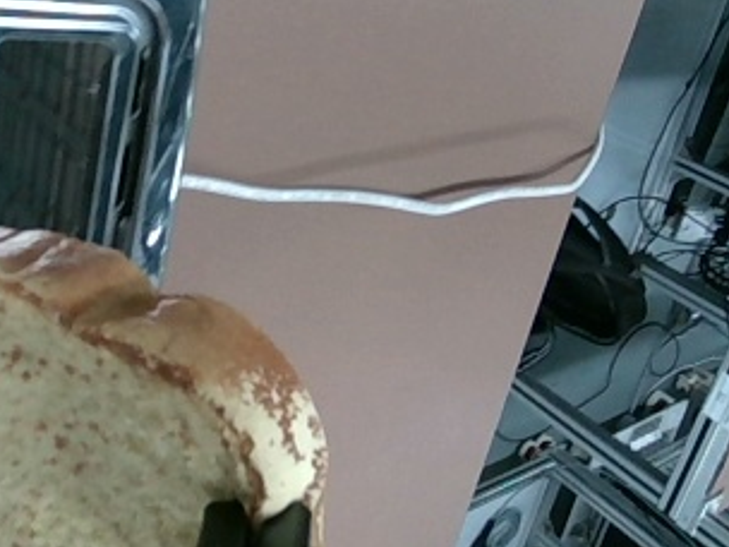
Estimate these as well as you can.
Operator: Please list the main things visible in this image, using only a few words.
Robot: Bread, gripper tips, shiny metallic object, white cord, tabletop, metal frame, black cables, black bag-like item
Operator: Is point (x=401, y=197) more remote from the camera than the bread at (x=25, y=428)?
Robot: yes
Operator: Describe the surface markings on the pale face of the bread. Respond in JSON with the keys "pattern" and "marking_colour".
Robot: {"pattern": "speckled", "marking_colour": "brown"}
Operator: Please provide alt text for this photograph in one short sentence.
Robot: A gripper holds a slice of bread beside a shiny metallic object with a white cord on a pinkish-brown table.
